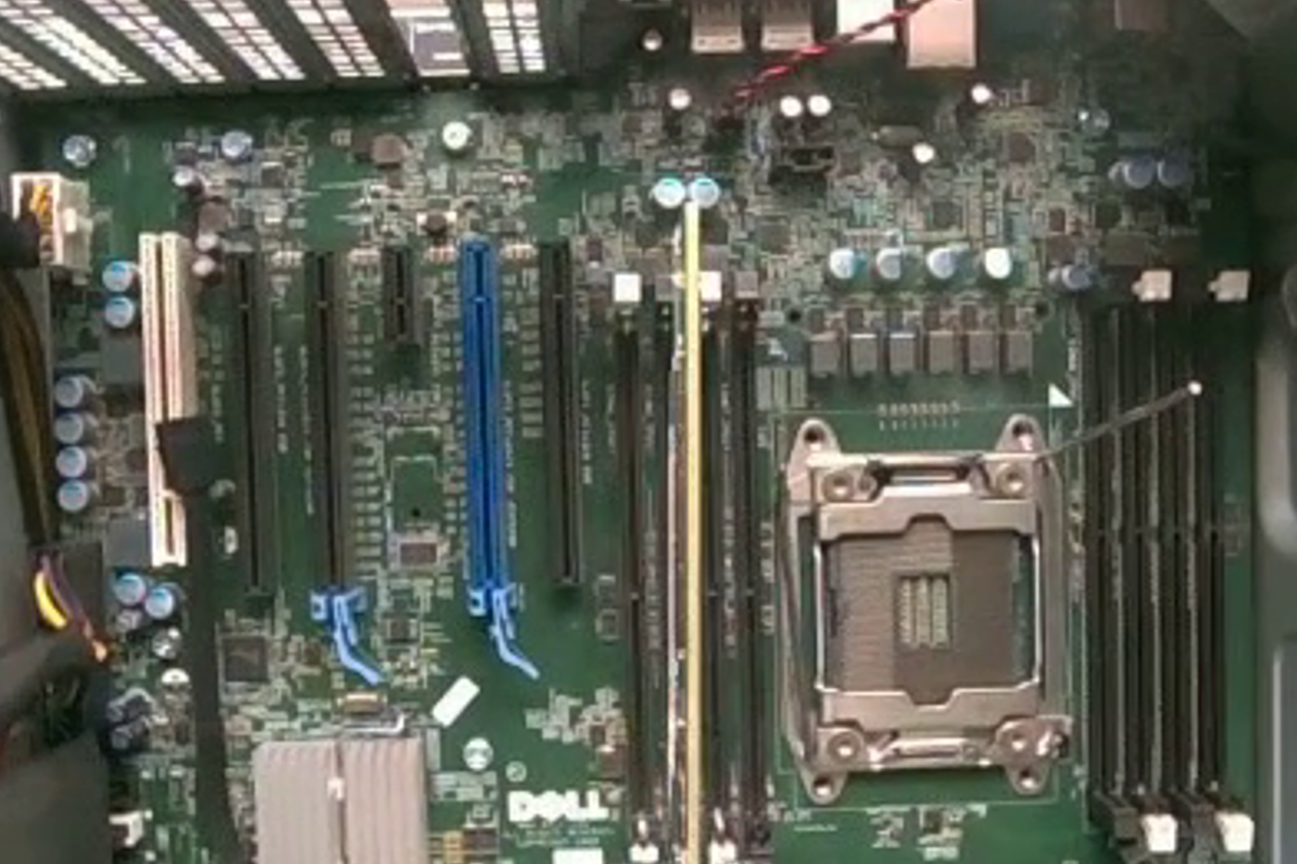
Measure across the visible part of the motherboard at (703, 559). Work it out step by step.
Actual span ≈ 30.9 cm
Edges: (109, 609), (1250, 514)
Span in pixels = √((1250 − 109)² + (609 − 514)²) = 1145 px
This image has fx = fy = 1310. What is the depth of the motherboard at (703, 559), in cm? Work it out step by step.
Distance from the camera = focal length × actual span / span in pixels = 1310 × 30.9 / 1145 = 35.4 cm
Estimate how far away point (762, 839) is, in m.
0.342
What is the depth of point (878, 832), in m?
0.355
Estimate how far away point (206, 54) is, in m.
0.312
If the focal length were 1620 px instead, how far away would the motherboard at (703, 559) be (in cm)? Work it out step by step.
Distance from the camera = focal length × actual span / span in pixels = 1620 × 30.9 / 1145 = 43.7 cm
